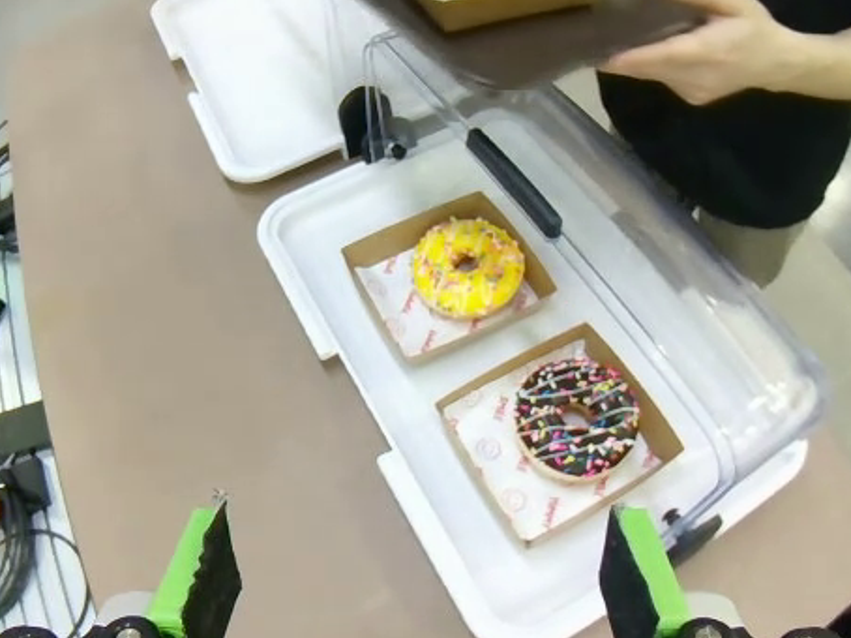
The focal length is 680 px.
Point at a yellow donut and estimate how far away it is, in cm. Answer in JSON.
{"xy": [469, 267], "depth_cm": 56.4}
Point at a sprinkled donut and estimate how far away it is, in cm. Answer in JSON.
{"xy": [574, 455], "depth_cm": 46.3}
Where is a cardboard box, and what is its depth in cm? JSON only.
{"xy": [418, 333], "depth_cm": 56.4}
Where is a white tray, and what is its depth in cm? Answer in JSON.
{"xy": [523, 601], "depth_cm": 44.4}
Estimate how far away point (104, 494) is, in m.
0.527
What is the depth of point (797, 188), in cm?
62.1
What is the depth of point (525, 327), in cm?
54.9
